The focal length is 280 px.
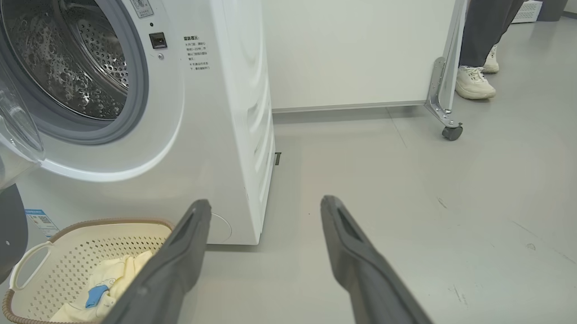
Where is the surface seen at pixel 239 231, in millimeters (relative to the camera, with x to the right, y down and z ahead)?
(-107, 151, 595)

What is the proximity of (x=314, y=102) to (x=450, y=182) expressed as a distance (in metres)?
0.53

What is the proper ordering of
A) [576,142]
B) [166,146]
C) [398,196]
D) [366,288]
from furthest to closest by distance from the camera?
1. [576,142]
2. [398,196]
3. [166,146]
4. [366,288]

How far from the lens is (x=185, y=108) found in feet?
1.42

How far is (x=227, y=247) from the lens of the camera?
2.137 ft

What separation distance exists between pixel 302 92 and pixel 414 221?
1.985ft

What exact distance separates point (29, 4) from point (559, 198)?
50.13 inches

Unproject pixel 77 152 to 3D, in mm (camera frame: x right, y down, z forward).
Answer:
(-417, -19, 519)

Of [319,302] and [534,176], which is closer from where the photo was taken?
[319,302]

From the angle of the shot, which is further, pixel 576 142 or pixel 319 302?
pixel 576 142

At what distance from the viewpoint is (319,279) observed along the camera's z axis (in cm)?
57.4

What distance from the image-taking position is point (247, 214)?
1.843 ft

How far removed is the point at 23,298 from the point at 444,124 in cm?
117.8

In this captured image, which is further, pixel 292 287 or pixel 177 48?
pixel 292 287

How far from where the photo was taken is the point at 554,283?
21.34 inches

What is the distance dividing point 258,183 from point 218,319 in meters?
0.28

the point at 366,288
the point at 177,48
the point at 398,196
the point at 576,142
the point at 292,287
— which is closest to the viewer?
the point at 366,288

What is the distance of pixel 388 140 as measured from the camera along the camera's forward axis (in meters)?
1.01

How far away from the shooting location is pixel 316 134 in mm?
1074

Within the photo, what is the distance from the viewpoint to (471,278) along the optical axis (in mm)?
564

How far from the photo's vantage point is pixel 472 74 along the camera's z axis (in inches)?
47.77

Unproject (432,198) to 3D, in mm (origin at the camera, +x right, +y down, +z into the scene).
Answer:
(373, 96, 757)

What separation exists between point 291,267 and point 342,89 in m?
0.70
